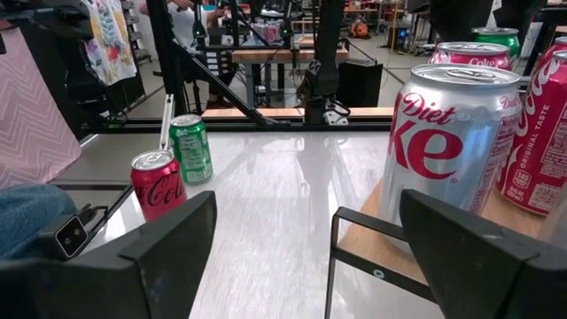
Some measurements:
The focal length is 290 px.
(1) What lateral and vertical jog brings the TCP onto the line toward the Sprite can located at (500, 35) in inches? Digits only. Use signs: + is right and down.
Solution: +9.6, -3.0
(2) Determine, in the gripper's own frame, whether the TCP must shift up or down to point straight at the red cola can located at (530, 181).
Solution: down
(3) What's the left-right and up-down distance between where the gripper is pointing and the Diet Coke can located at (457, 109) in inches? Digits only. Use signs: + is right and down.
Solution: +3.1, -1.1
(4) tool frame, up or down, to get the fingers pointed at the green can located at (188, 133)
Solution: down
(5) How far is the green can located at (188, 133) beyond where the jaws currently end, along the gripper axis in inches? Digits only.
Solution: 15.8
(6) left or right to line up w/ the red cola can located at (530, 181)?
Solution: right
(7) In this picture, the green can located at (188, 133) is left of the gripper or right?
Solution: left
